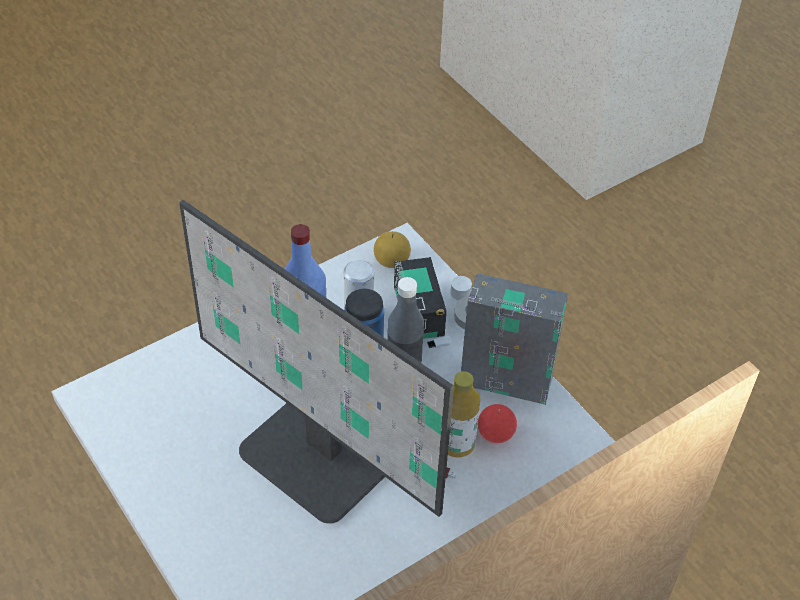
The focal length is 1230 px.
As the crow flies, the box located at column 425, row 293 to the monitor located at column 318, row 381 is 0.39m.
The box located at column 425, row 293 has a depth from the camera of 2.18m.
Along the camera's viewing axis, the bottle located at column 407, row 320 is 2.01m out.
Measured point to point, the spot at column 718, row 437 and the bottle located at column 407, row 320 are 0.54m apart.
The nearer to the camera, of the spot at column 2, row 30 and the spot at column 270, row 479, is the spot at column 270, row 479.
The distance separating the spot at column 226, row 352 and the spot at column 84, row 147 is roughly 2.03m.
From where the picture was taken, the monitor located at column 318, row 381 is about 1.85m away.
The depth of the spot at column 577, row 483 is 1.55m.
